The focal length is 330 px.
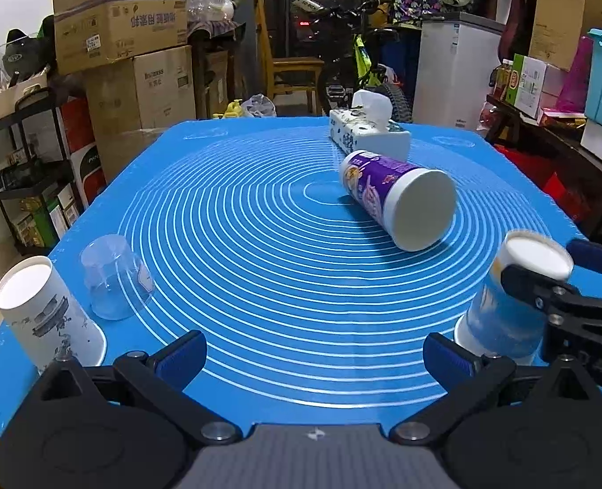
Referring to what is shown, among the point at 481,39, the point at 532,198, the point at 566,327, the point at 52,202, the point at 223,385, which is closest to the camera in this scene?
the point at 566,327

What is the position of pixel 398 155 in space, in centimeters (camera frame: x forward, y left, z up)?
(46.7, -14.3, 13.4)

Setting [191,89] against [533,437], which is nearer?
[533,437]

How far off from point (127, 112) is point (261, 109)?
102.1 centimetres

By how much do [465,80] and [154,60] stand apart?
4.294 ft

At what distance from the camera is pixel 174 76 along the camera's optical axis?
41.37 inches

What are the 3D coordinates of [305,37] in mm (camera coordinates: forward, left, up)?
(2706, -23, 1968)

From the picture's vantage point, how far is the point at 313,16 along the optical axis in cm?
121.3

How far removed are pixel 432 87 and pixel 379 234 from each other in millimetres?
1651

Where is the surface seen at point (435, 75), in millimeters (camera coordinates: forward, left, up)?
(1507, -706, 916)

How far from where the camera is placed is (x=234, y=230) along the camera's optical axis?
1.094 ft

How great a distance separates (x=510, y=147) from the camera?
3.790 ft

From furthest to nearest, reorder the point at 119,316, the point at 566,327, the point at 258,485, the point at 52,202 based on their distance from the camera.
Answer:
1. the point at 52,202
2. the point at 119,316
3. the point at 566,327
4. the point at 258,485

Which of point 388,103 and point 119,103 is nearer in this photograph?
point 388,103

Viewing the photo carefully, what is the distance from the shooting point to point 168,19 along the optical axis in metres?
0.91

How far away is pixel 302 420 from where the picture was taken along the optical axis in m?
0.17

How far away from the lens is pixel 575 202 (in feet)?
2.22

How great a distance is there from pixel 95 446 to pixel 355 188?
0.32m

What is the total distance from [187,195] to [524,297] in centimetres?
36.8

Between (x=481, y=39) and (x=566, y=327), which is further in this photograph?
(x=481, y=39)

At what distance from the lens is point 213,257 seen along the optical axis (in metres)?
0.30

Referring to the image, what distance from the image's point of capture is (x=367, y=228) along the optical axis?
1.095ft

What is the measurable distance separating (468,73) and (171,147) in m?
1.37
